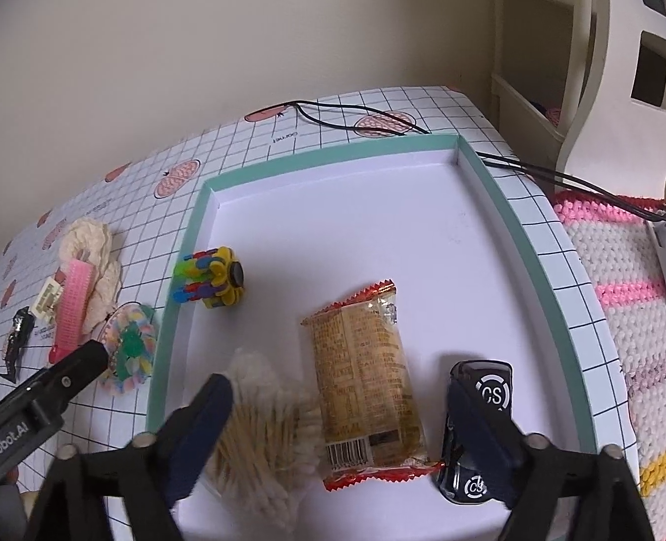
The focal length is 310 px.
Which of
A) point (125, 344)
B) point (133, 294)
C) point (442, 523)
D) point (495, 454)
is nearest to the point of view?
point (495, 454)

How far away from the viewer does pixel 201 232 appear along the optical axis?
0.237 m

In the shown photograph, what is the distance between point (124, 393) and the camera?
0.181m

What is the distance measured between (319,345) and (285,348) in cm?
3.4

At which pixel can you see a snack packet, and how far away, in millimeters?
[364, 375], 132 millimeters

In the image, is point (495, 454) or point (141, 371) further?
point (141, 371)

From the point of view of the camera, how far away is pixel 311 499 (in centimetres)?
12.5

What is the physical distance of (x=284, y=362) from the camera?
173mm

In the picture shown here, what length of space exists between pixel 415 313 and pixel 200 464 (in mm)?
141

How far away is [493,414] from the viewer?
73 millimetres

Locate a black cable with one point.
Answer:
(361, 107)

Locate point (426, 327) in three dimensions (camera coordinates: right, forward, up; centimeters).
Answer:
(5.5, 16.9, -3.3)

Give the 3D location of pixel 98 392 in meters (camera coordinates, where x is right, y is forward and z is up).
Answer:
(-0.198, 0.185, -0.097)

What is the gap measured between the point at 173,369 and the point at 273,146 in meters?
0.261

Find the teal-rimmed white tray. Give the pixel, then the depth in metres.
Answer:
(500, 202), 0.184 metres

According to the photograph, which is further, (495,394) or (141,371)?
(141,371)

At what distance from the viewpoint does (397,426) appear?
0.114 m

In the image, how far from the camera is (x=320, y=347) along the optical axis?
0.153 m

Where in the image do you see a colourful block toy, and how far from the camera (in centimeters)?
(213, 279), 18.0 centimeters

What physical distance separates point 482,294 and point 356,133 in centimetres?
22.4

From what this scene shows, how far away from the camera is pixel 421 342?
0.540 feet
